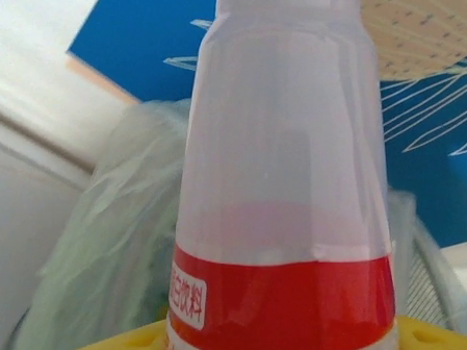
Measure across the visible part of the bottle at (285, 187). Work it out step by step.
True size ≈ 3.8 cm
Endpoints: (182, 187), (385, 187)
Size in the image = 385 − 182 = 203 px
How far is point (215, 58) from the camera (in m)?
0.08
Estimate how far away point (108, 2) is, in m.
0.29
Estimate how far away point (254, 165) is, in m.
0.07
